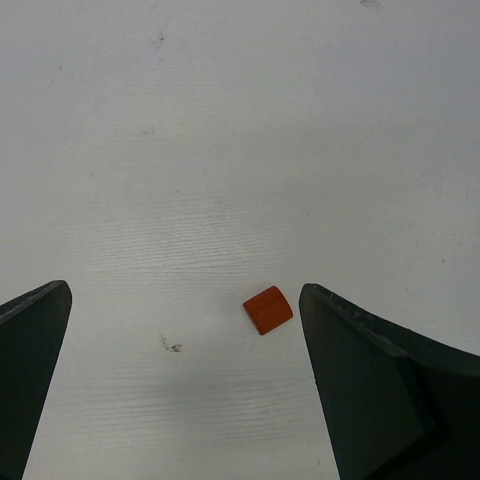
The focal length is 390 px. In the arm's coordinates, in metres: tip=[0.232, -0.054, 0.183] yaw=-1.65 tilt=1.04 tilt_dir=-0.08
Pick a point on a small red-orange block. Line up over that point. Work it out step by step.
Small red-orange block: pixel (268, 309)
Where the gripper would land: (193, 301)
Gap right in the picture ≈ 0.059 m
Gap up in the picture ≈ -0.006 m
Picture right, in the arm's axes = (cos(yaw), sin(yaw)) = (cos(-1.65), sin(-1.65)) = (-0.079, -0.997)
Picture up, in the arm's axes = (-sin(yaw), cos(yaw)) = (0.997, -0.079)
Move = gap right × picture right + gap up × picture up = 0.059 × (-0.079, -0.997) + (-0.006) × (0.997, -0.079) = (-0.011, -0.058) m
New position = tip + move = (0.232, -0.054) + (-0.011, -0.058) = (0.221, -0.112) m
Distance to move = √((-0.011)² + (-0.058)²) = 0.059 m
Lined up already (within 0.02 m)? 0.059 ≥ 0.02, so no
